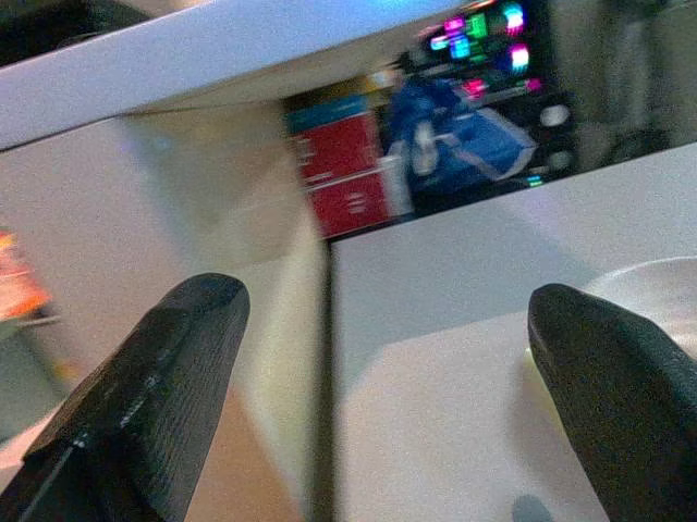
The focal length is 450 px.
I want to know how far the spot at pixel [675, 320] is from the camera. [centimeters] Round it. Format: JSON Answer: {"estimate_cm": 31}
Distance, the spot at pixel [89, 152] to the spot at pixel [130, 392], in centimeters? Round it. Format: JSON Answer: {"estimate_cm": 21}
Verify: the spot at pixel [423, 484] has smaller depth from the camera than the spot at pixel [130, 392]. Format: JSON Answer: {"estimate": false}
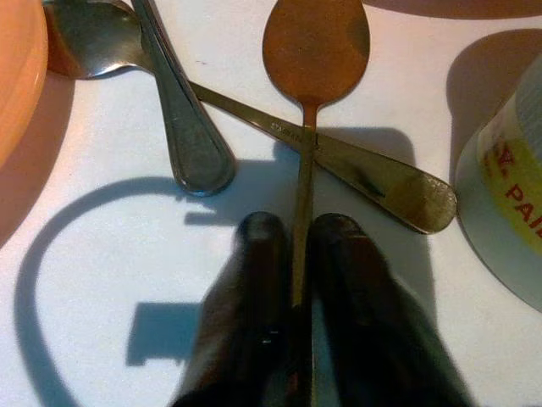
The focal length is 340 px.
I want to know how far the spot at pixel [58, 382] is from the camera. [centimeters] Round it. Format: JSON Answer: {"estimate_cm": 9}
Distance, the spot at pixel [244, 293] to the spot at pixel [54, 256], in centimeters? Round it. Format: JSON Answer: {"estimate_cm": 7}
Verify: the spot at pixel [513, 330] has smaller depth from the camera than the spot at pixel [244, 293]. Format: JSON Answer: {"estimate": false}
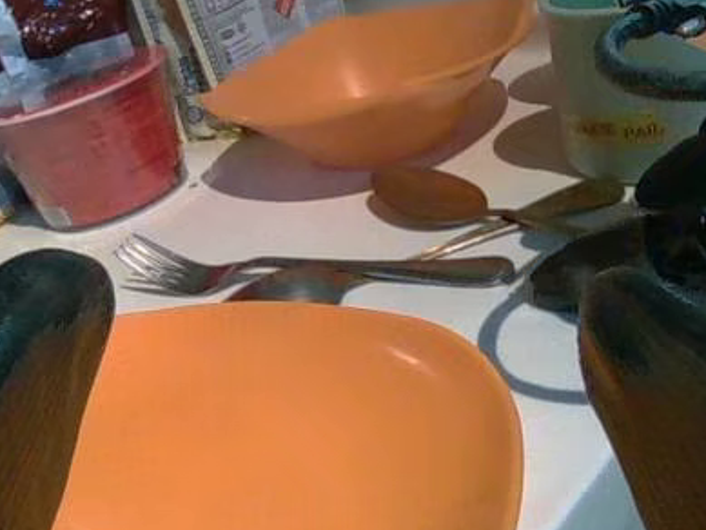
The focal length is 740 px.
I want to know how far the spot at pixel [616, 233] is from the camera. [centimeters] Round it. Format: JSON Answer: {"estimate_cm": 28}
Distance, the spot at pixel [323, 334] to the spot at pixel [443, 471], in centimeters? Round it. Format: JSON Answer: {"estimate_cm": 8}
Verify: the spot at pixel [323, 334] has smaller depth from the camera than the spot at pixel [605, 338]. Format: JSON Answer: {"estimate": false}
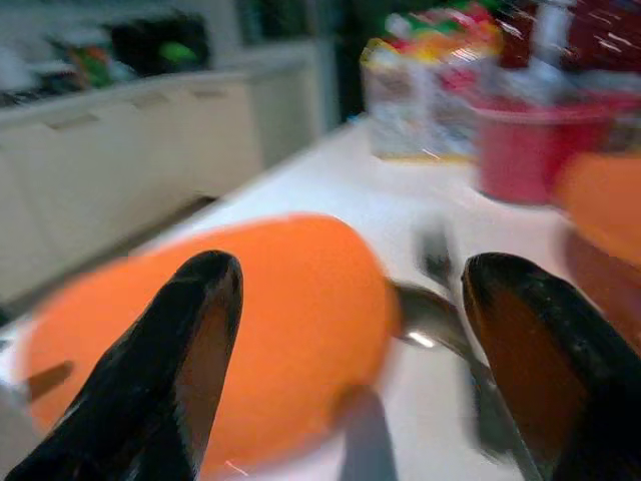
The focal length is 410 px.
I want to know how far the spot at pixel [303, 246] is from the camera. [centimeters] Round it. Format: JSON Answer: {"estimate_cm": 31}
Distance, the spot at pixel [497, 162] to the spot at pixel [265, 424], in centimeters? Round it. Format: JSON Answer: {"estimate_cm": 29}
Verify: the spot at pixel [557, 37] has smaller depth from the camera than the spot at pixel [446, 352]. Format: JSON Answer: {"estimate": false}
